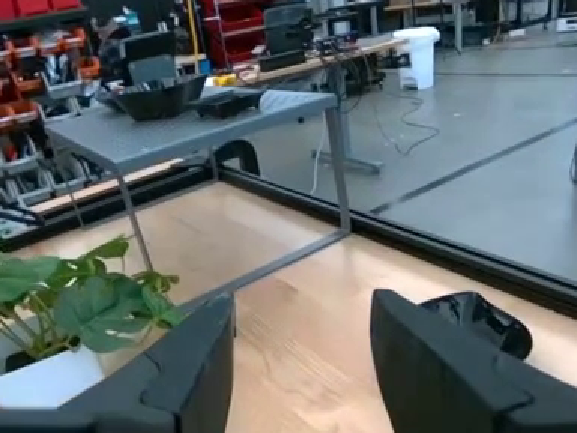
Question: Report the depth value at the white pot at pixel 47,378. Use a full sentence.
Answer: The camera's distance to the white pot at pixel 47,378 comes out to 0.31 meters.

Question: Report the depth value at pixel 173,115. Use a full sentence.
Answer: The camera's distance to pixel 173,115 comes out to 0.52 meters.

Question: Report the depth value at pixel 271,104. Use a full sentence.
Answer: The camera's distance to pixel 271,104 comes out to 0.48 meters.

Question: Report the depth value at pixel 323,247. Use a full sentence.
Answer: The camera's distance to pixel 323,247 comes out to 0.53 meters.

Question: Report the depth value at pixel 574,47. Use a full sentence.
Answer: The camera's distance to pixel 574,47 comes out to 5.18 meters.

